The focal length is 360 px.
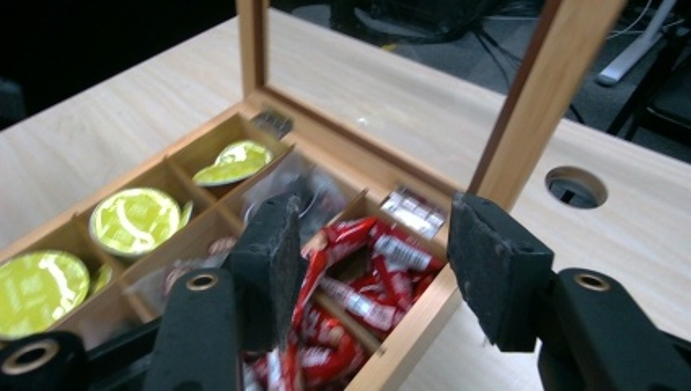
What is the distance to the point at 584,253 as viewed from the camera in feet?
0.89

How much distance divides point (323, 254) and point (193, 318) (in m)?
0.14

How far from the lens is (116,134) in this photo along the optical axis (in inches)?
16.11

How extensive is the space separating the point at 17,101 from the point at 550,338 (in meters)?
0.32

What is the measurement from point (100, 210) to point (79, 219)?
0.59 inches

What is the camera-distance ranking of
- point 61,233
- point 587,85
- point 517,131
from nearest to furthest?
point 517,131 < point 61,233 < point 587,85

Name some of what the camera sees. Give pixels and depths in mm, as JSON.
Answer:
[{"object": "red sachets", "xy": [367, 269], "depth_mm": 230}]

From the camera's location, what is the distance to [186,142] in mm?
274

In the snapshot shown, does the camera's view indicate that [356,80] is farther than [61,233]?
Yes

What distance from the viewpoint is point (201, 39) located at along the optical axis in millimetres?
541

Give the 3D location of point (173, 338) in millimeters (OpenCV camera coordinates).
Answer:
(-26, 22, 53)

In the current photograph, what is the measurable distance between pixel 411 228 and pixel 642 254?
19.5 cm

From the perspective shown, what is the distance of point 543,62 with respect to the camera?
0.14 meters

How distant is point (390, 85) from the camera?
16.74 inches

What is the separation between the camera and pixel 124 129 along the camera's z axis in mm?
414

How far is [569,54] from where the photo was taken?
0.444 feet

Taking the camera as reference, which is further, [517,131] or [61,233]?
[61,233]

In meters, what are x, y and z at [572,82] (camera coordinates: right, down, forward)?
(0.090, -0.045, 0.139)
